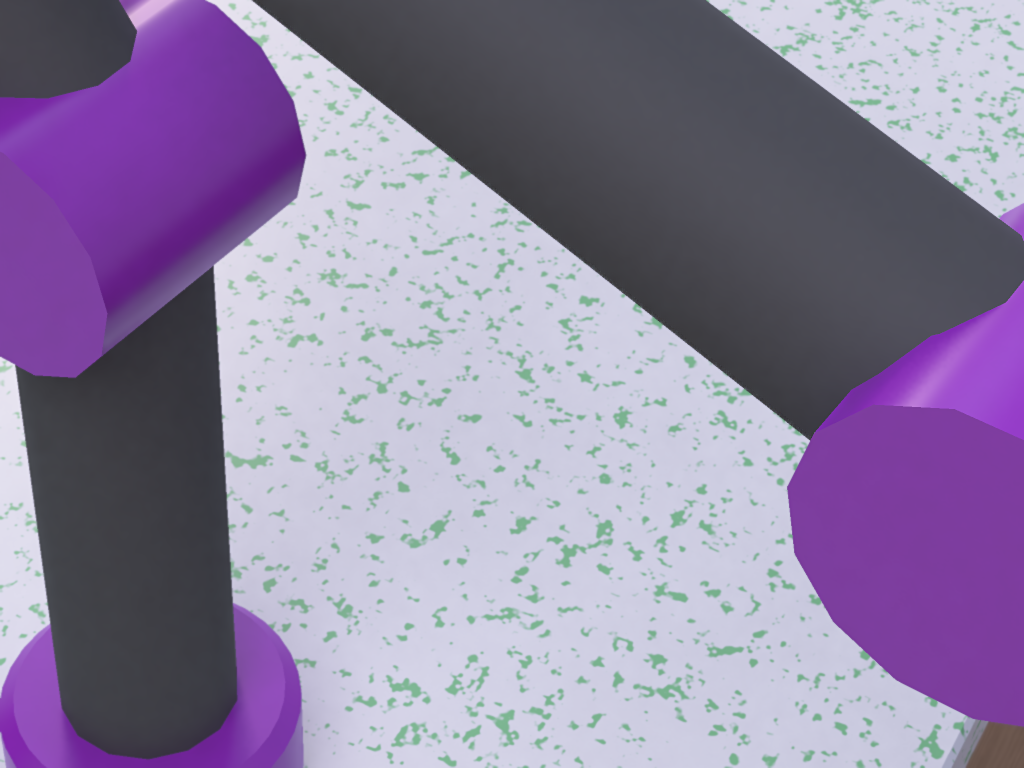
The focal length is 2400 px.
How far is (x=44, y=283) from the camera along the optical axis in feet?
1.523

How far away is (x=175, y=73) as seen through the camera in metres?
0.473

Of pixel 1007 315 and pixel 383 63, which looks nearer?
pixel 1007 315

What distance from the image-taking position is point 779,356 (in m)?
0.353

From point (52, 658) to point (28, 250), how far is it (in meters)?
0.173

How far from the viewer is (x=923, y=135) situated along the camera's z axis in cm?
83.7

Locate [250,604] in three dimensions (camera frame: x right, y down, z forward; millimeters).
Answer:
(-72, 61, 666)

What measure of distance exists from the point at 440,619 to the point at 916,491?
0.341m

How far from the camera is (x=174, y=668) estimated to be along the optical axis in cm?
56.2

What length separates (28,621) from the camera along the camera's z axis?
65.8 cm

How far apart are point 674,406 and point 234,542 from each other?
14.2cm

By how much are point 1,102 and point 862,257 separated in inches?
7.47

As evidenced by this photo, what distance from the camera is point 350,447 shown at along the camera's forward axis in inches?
28.06

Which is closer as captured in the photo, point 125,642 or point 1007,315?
point 1007,315

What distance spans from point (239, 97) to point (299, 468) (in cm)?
24.1

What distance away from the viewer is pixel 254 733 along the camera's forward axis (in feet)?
1.931

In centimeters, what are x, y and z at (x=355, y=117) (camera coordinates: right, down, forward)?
(-5.4, -9.2, 83.2)

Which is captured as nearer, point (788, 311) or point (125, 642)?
point (788, 311)

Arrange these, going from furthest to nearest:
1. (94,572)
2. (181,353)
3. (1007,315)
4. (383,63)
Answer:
(94,572) → (181,353) → (383,63) → (1007,315)

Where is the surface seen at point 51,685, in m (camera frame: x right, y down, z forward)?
(-0.114, 0.075, 0.597)

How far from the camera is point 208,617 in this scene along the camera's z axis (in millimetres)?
560

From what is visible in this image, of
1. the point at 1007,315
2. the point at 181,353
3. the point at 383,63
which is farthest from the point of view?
the point at 181,353

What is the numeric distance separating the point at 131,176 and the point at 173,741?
175 mm
